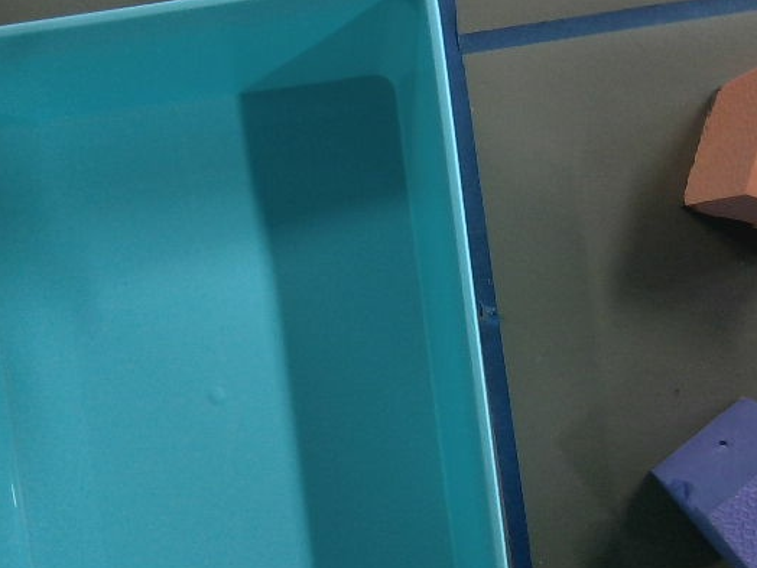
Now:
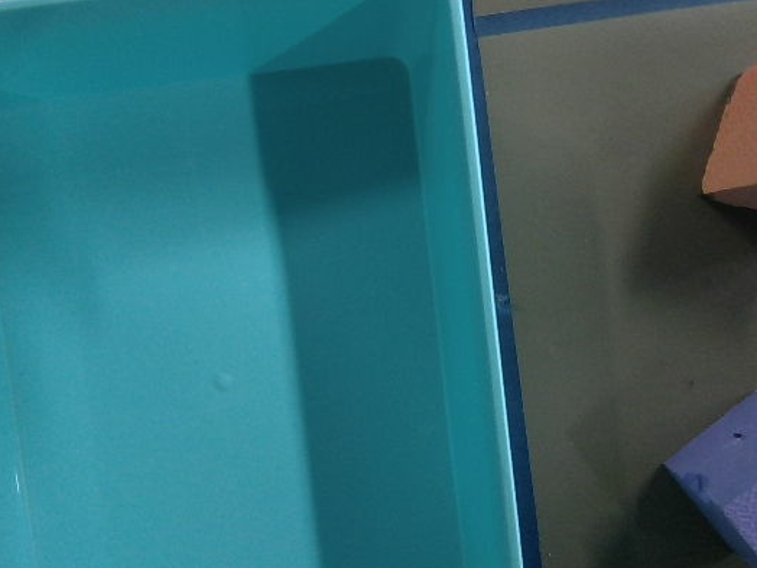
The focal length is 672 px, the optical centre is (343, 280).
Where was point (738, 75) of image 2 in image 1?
[718, 89]
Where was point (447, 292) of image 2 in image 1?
[434, 305]
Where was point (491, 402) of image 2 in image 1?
[476, 413]
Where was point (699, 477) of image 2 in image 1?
[686, 484]
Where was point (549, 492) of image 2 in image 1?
[539, 500]
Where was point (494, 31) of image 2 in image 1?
[479, 48]
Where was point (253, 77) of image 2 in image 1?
[243, 96]
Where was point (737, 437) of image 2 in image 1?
[722, 444]
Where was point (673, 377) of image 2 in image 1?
[660, 386]
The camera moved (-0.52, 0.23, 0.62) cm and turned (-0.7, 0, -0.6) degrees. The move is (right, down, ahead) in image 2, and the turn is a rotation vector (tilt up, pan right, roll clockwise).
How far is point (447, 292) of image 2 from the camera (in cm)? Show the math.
Same point in image 1: (434, 305)
Lens distortion: small
Without the rotation = (434, 305) rotated by (0.7, 0, 0.6) degrees = (434, 298)
Shift in x = 434 − 447 = -13 px
Pixels from centre = 434 − 343 = 91 px
Depth = (focal length × move right − pixels from centre × move ahead) ÷ shift = (672 × (-0.52) − 91 × 0.62) ÷ (-13) = (-349.44 − 56.42) ÷ (-13) = -405.86 ÷ (-13) = 31.2 cm
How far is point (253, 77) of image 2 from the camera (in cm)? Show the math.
Same point in image 1: (243, 96)
Lens distortion: small
Without the rotation = (243, 96) rotated by (0.7, 0, 0.6) degrees = (245, 86)
Shift in y = 86 − 77 = 9 px, too small to triangulate
Depth by eye ≈ 33.4 cm
